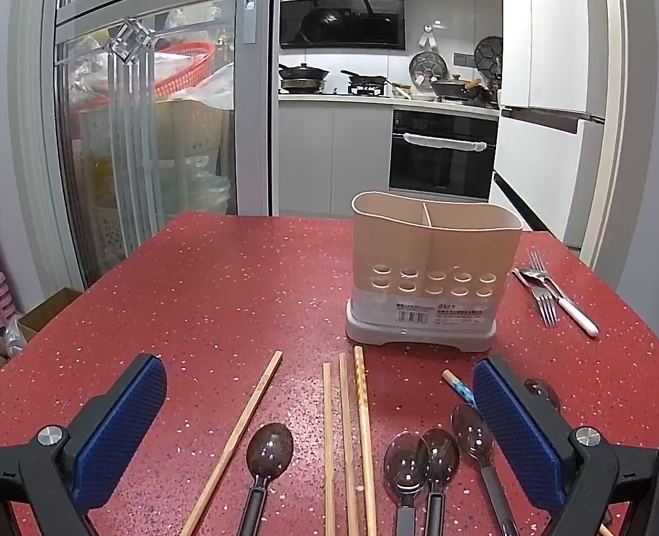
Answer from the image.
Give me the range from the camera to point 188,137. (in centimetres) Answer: 78.9 centimetres.
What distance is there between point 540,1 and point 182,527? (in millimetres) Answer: 1256 millimetres.
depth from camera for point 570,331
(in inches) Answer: 14.6 inches.
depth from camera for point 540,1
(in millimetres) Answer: 707 millimetres.
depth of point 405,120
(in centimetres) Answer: 189.0 centimetres.
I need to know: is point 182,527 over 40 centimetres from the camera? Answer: No.
